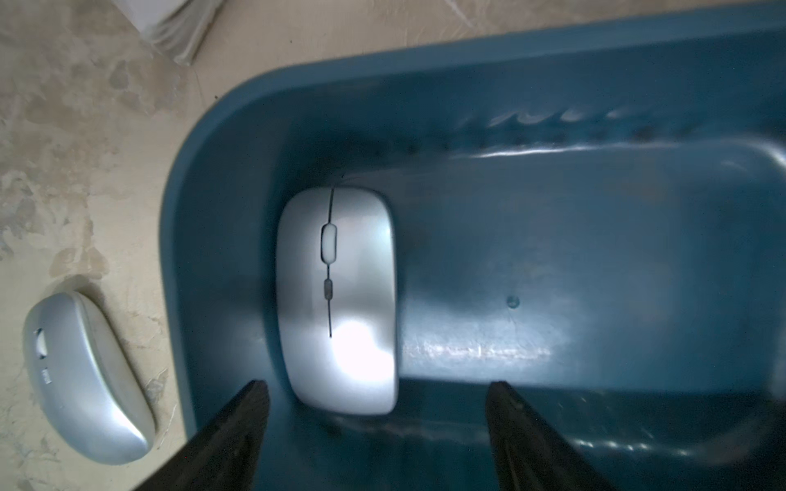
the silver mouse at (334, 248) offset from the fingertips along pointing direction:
4 cm
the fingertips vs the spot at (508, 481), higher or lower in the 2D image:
higher
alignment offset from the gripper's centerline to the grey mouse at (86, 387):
16 cm left and 5 cm down
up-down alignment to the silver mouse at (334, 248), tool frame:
3 cm up
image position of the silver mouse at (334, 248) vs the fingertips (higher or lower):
higher
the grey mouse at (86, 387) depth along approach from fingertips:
4 cm
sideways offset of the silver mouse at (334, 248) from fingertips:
2 cm left
